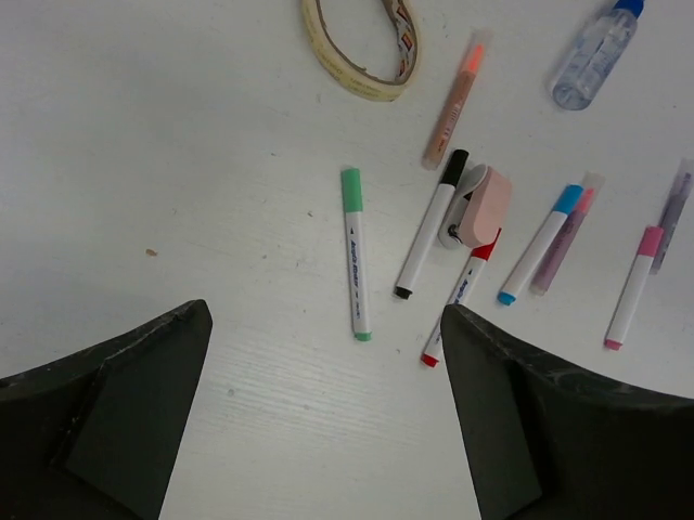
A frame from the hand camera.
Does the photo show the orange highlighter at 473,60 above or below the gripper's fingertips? In the photo, the orange highlighter at 473,60 is above the gripper's fingertips.
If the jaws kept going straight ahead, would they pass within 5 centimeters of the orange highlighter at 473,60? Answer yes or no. no
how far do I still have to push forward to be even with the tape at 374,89 Estimated 20.3 centimeters.
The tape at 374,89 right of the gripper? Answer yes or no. yes
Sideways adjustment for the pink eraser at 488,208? Best guess: 11.0 centimeters to the right.
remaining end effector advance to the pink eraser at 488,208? Something like 13.9 centimeters.
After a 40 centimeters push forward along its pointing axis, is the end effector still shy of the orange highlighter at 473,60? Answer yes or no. no
